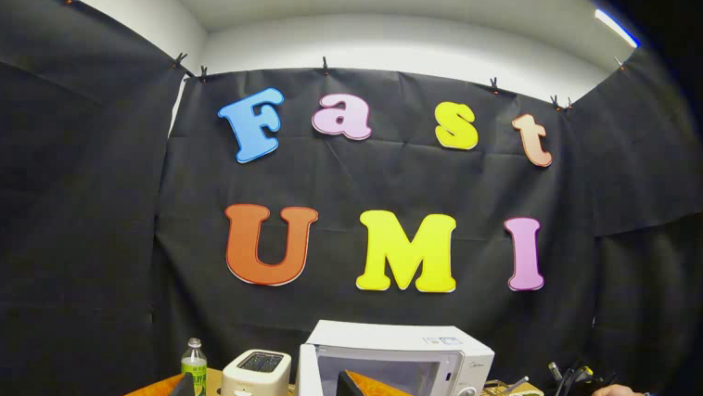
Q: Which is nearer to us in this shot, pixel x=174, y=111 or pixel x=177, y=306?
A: Pixel x=177, y=306, it seems.
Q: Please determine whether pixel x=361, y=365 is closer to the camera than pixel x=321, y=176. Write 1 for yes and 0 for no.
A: 1
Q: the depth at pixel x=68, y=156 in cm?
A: 53.2 centimeters.
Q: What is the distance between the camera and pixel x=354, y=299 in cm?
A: Somewhere near 87.8 centimeters.
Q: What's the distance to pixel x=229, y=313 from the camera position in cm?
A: Roughly 81.0 centimeters.
